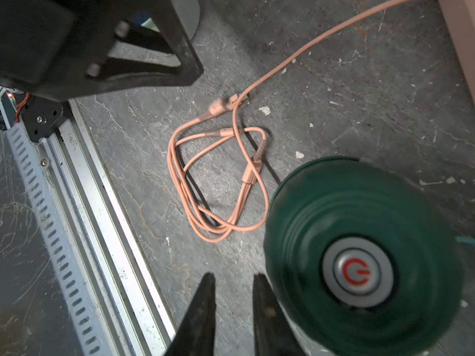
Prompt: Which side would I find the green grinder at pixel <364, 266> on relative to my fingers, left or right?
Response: Right.

